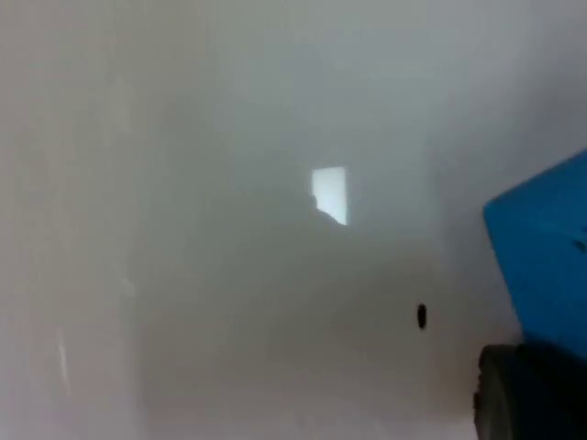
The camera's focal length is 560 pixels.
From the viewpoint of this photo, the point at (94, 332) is 109 millimetres away.
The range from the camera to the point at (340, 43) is 110 millimetres.
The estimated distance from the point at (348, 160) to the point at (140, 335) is 54 millimetres.
